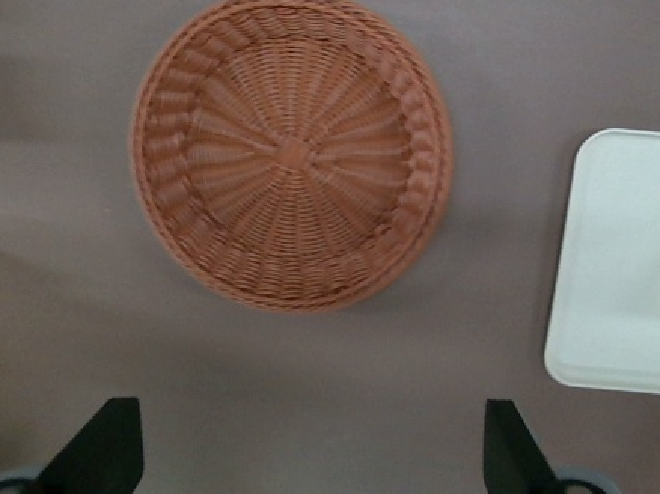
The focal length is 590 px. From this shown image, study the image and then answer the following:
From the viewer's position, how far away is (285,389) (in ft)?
2.129

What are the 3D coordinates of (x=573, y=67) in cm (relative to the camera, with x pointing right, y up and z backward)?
(22.7, 16.8, -52.5)

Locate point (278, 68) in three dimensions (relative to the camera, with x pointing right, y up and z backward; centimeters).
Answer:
(-4.8, 16.8, -54.5)

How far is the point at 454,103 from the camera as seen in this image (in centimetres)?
54.6

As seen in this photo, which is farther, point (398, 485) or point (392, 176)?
point (398, 485)

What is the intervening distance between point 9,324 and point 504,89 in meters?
0.583

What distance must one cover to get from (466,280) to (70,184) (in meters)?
0.421

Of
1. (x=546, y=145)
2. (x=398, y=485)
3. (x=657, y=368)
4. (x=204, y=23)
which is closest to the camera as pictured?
(x=204, y=23)

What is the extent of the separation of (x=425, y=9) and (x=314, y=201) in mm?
208

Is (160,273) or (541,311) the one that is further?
(160,273)

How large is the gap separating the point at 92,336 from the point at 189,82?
0.306m

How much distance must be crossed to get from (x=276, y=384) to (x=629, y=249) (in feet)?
1.288

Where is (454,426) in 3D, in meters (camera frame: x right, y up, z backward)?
(0.136, -0.195, -0.636)

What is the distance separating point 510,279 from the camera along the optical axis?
1.920 ft

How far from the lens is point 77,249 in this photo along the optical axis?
634mm

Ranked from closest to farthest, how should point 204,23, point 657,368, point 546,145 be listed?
point 204,23, point 546,145, point 657,368

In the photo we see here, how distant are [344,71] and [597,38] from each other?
9.27 inches

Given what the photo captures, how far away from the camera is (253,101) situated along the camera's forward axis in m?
0.557

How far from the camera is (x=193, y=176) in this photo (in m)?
0.584

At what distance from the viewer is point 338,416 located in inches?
25.58

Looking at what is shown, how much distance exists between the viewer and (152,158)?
55.3cm

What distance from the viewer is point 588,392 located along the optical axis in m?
0.607
